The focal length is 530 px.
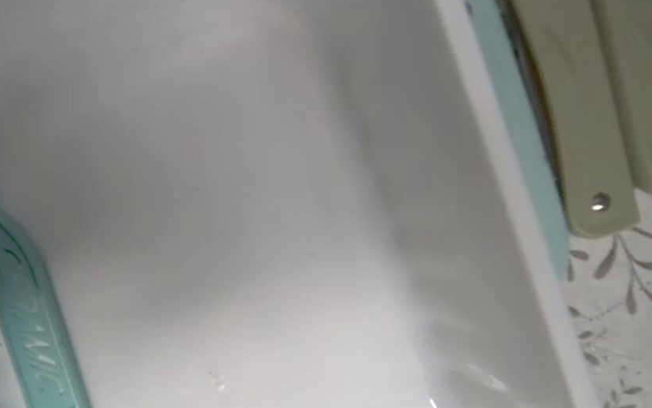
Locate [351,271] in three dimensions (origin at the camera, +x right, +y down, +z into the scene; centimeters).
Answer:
(0.7, 2.1, 17.9)

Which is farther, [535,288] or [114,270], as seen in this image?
[114,270]

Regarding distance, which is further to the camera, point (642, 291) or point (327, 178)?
point (642, 291)

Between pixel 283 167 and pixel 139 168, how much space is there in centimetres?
4.7

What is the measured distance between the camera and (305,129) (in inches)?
7.00

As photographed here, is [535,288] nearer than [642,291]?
Yes

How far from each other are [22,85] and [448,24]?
125mm

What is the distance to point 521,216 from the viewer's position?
0.421 feet

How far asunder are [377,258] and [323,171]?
0.032m

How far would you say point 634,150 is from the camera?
192 mm

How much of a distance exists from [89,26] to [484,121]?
114 mm

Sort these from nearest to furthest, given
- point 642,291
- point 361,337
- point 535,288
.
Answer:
point 535,288
point 361,337
point 642,291

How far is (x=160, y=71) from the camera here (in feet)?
0.553

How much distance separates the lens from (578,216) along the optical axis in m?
0.188

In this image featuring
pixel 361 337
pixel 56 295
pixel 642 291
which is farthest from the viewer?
pixel 642 291

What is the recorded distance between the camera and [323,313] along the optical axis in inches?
6.96

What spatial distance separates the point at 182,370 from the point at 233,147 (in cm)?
7.1

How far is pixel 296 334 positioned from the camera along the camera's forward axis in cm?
17.5

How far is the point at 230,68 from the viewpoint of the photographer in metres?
0.173

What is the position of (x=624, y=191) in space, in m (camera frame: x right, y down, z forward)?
(0.089, -0.002, 0.191)

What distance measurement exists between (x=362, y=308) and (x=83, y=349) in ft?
0.307

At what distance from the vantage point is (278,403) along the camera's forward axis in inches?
6.78

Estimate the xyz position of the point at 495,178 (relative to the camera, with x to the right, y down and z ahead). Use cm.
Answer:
(3.5, -0.4, 12.9)
